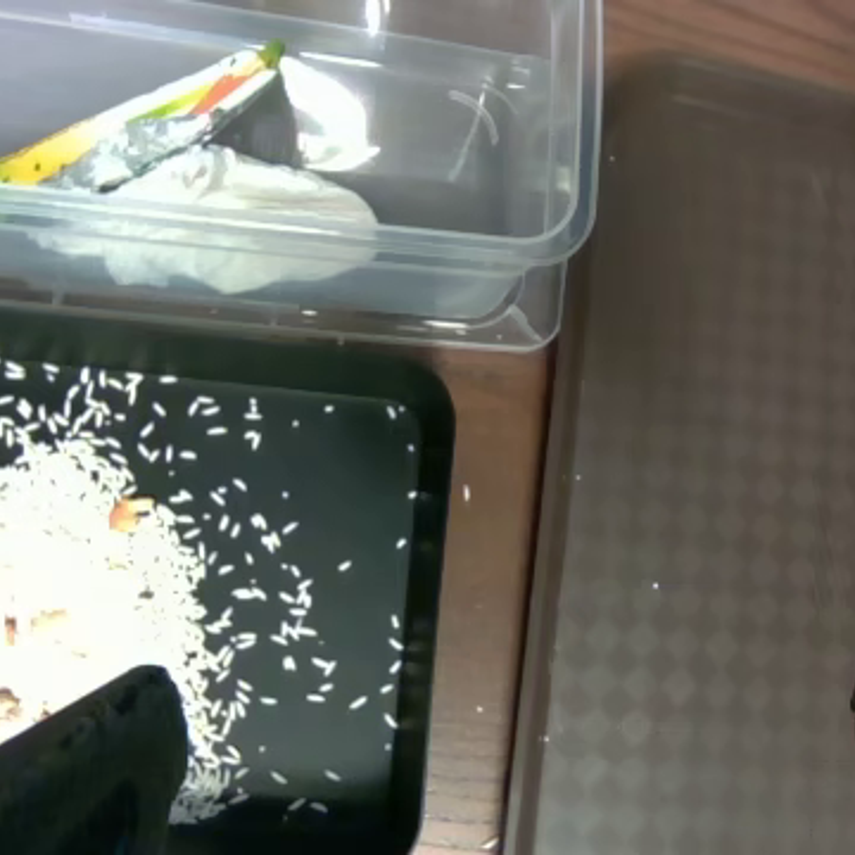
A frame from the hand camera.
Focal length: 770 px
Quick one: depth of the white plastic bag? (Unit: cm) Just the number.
28.4
